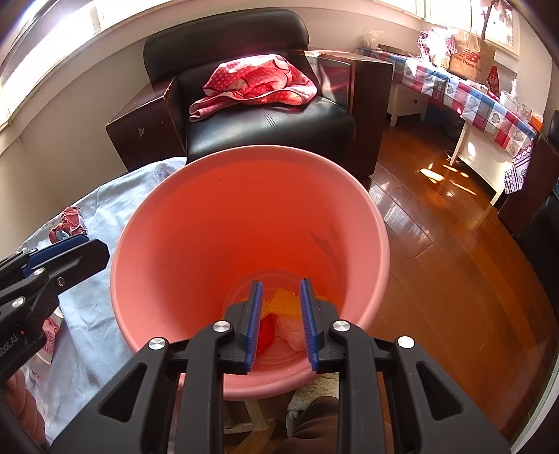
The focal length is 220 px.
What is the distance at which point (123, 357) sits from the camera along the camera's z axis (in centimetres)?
12.2

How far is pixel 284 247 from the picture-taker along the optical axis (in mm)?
316

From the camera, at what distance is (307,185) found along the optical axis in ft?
0.723

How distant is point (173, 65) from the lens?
2.161 ft

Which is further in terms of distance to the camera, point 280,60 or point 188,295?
point 280,60

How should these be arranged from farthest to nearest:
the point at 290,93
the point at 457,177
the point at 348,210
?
1. the point at 457,177
2. the point at 290,93
3. the point at 348,210

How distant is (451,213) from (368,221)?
951 mm

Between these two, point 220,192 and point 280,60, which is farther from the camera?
point 280,60

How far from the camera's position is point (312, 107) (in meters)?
0.651

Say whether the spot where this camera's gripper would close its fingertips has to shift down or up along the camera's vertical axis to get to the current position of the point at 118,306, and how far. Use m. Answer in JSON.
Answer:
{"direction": "down", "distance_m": 0.019}

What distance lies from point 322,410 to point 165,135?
0.712 meters

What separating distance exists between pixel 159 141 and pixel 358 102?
0.625 metres

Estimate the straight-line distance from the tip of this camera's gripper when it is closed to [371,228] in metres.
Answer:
0.080

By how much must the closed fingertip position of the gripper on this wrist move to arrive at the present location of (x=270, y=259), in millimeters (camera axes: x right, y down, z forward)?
(-17, 9, 209)

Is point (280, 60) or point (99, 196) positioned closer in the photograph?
point (99, 196)

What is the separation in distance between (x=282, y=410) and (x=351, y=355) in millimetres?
539

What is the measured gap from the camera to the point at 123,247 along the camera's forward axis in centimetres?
15.5

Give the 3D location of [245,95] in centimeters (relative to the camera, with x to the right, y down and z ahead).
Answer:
(-13.2, -50.8, 68.5)

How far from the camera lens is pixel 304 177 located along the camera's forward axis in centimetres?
21.5

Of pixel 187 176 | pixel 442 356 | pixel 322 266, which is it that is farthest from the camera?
pixel 442 356

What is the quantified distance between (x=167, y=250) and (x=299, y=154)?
17.0cm

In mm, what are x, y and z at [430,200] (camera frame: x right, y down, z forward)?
(699, -140, 820)

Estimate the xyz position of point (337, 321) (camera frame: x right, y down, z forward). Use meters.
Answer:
(0.023, 0.037, 0.081)

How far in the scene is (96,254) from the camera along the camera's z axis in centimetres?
8.9

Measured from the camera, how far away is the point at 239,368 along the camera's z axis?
0.213 feet

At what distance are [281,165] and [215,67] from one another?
0.857m

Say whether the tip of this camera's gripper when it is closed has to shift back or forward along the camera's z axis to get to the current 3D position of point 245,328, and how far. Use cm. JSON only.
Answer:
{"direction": "back", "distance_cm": 4.9}
